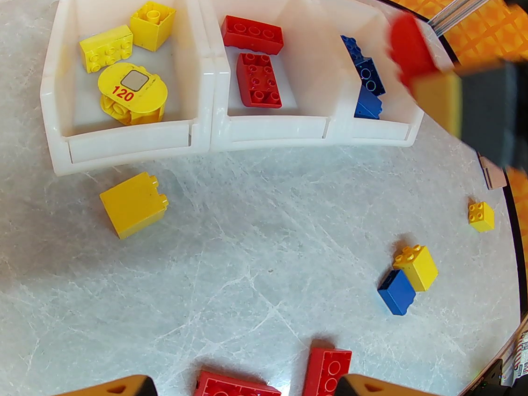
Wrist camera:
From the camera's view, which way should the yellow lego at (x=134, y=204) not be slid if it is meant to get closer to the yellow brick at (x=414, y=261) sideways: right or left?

left

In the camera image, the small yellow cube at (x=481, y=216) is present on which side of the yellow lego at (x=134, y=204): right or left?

right

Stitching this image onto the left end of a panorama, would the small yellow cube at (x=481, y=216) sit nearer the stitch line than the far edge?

yes

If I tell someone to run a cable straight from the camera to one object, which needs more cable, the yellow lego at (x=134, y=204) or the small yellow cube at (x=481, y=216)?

the small yellow cube

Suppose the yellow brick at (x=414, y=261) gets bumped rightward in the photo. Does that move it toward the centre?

no

